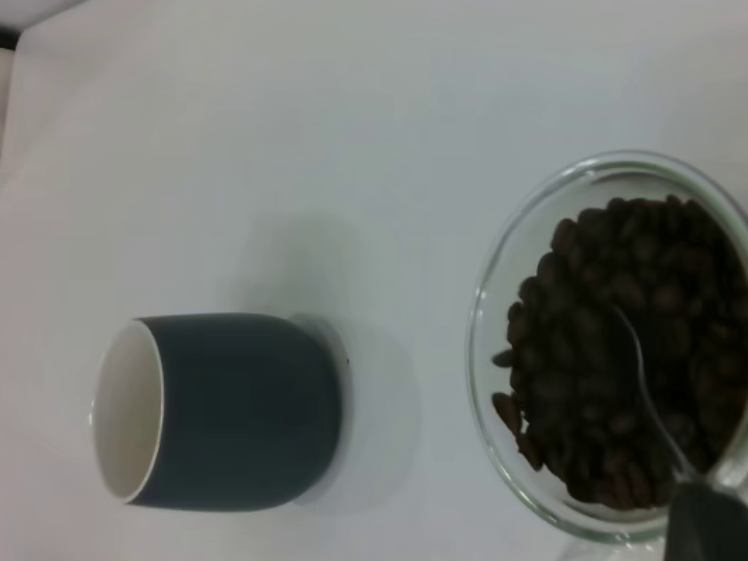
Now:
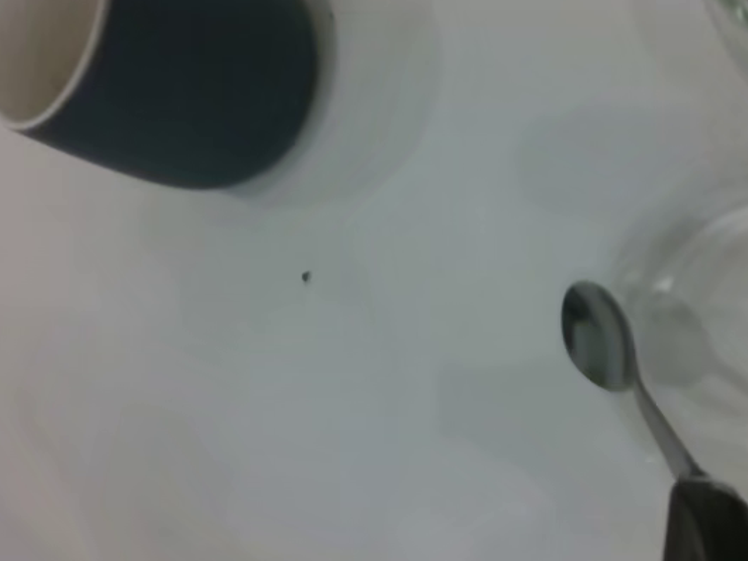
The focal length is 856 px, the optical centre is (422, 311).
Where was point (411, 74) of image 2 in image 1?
[406, 411]
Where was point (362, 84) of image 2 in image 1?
[374, 417]
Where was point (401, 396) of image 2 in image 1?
out of view
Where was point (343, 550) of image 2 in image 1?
out of view
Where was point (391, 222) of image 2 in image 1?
[403, 532]
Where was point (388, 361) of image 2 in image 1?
out of view
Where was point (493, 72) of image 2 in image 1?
[458, 415]
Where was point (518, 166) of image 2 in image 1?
[483, 492]
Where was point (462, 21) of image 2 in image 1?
[434, 373]
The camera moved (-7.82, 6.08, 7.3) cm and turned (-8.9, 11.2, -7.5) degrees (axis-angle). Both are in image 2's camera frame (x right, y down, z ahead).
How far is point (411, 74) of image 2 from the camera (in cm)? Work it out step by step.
Match in image 1: (406, 411)
Lens distortion: small
With the camera's turn undone = (406, 411) rotated by (8.9, -11.2, 7.5) degrees = (232, 264)
Parallax in y = 264 − 74 = 190 px
Pixels from centre = 264 − 311 = -47 px
Depth = (focal length × move down − pixels from centre × move ahead) / parallax = (856 × 6.08 − (-47) × 7.3) / 190 = (5204.48 − (-343.1)) / 190 = 5547.58 / 190 = 29.2 cm
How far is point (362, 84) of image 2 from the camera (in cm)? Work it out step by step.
Match in image 1: (374, 417)
Lens distortion: small
With the camera's turn undone = (374, 417) rotated by (8.9, -11.2, 7.5) degrees = (198, 266)
Parallax in y = 266 − 84 = 182 px
Pixels from centre = 266 − 311 = -45 px
Depth = (focal length × move down − pixels from centre × move ahead) / parallax = (856 × 6.08 − (-45) × 7.3) / 182 = (5204.48 − (-328.5)) / 182 = 5532.98 / 182 = 30.4 cm
